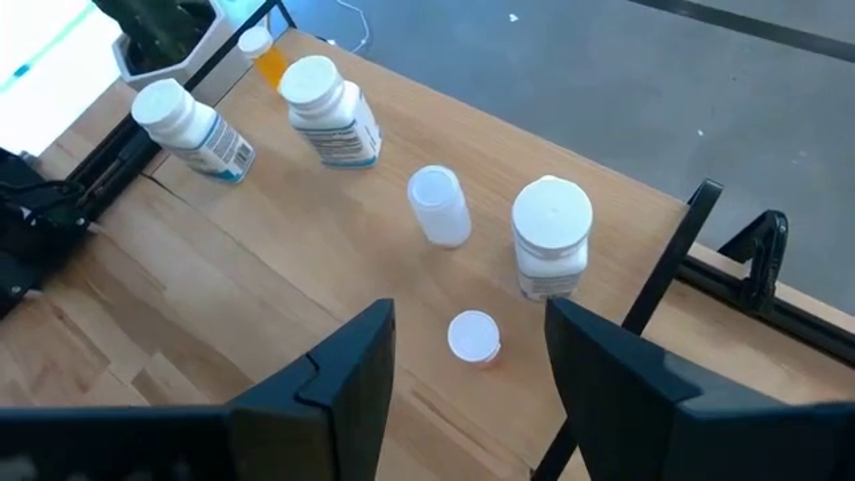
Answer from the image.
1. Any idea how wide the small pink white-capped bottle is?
Approximately 0.027 m.
